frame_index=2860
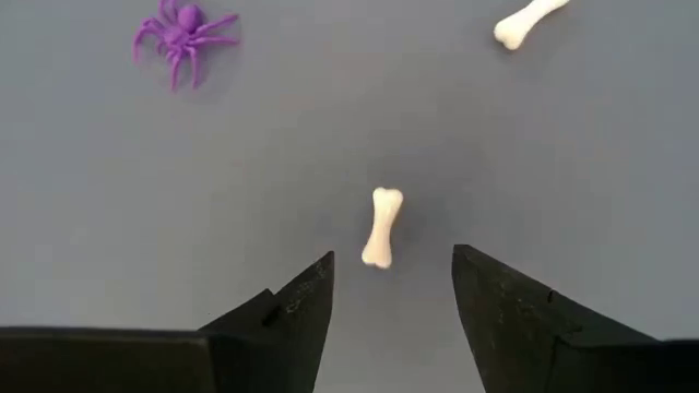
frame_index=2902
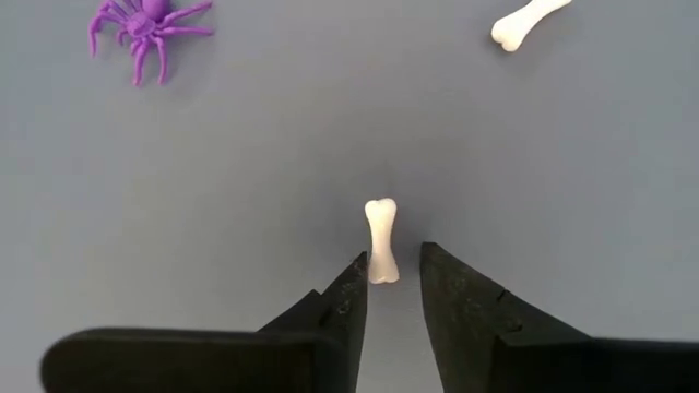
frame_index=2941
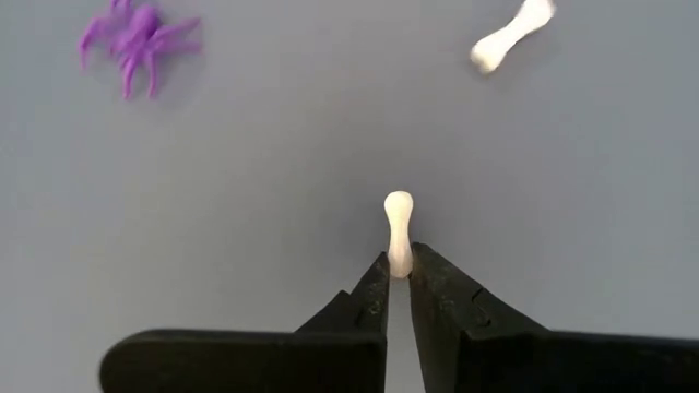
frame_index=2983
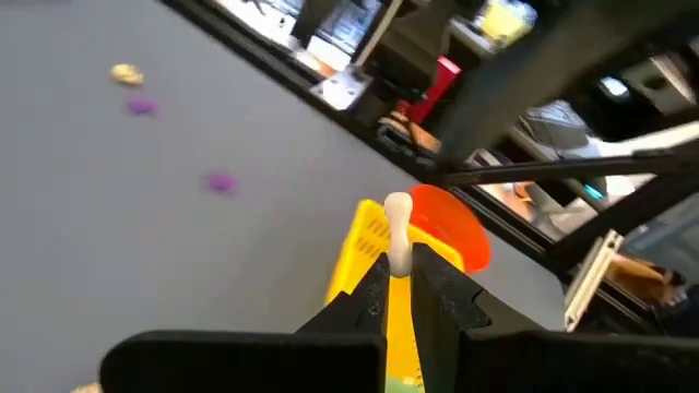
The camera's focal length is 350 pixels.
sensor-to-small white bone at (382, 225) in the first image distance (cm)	11
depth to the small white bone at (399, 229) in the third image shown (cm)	11
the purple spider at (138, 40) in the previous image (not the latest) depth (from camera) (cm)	10
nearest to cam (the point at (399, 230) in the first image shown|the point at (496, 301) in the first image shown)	point at (496, 301) in the first image shown
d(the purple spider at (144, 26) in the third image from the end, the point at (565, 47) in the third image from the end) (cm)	12
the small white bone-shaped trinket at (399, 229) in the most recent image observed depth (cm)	11
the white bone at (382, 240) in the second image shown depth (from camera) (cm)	11
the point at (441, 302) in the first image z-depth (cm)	12
